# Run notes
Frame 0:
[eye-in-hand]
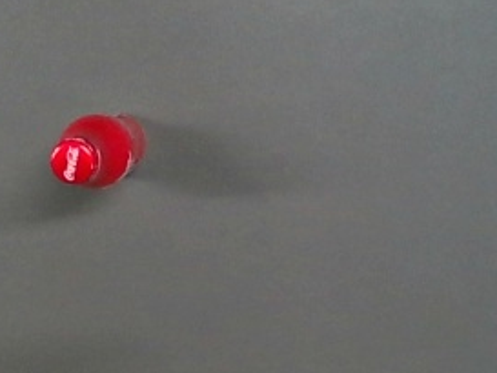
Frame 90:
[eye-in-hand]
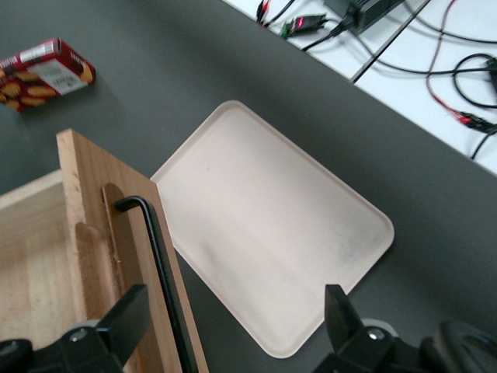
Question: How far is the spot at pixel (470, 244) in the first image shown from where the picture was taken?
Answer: About 62.6 centimeters.

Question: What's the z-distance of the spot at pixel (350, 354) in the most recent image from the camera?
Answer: About 8.4 centimeters.

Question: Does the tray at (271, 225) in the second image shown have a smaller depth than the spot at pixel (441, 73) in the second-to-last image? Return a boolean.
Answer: True

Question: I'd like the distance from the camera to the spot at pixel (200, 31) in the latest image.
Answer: About 62.3 centimeters.

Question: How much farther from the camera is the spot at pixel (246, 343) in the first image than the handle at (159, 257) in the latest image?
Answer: 42.0 centimeters.

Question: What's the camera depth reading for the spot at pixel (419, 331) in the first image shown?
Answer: About 63.4 centimeters.

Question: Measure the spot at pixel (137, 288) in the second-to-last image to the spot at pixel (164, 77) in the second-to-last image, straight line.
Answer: About 18.3 centimeters.

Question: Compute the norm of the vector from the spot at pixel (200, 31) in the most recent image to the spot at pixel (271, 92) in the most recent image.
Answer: About 22.3 centimeters.

